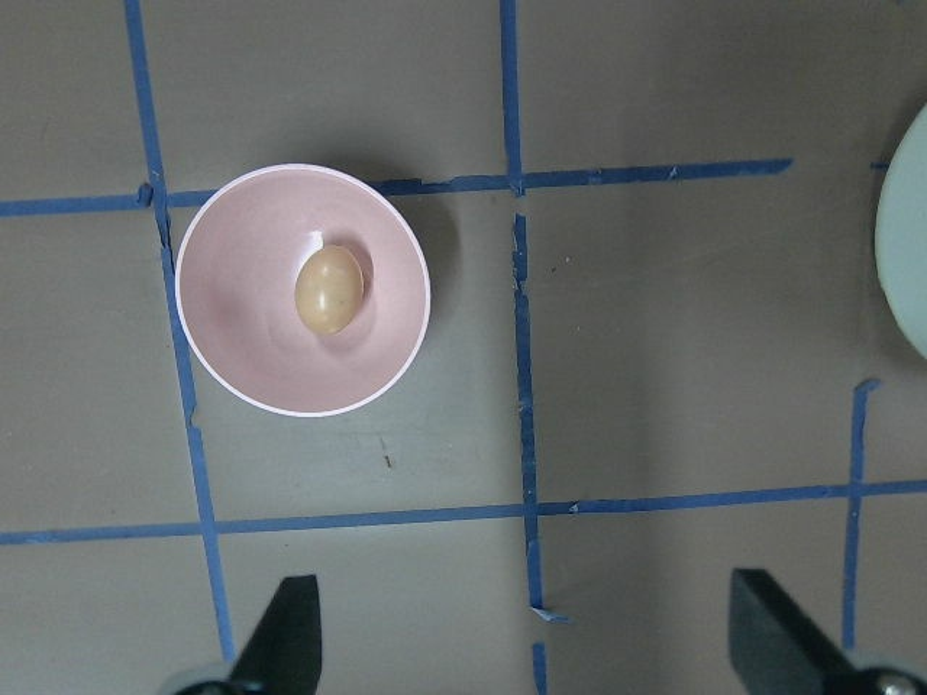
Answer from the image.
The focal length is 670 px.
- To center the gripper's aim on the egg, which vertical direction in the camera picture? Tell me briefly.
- Nudge it up.
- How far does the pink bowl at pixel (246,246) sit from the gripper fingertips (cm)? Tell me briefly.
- The pink bowl is 33.1 centimetres away.
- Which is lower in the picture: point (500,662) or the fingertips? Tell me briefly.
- In the picture, point (500,662) appears lower than the fingertips.
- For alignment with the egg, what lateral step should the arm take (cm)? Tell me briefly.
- I'd say 9.9 centimetres to the left.
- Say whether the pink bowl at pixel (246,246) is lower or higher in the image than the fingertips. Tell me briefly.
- The pink bowl at pixel (246,246) is higher in the image.
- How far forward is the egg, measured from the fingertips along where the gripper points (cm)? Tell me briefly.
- Estimated 26.7 centimetres.
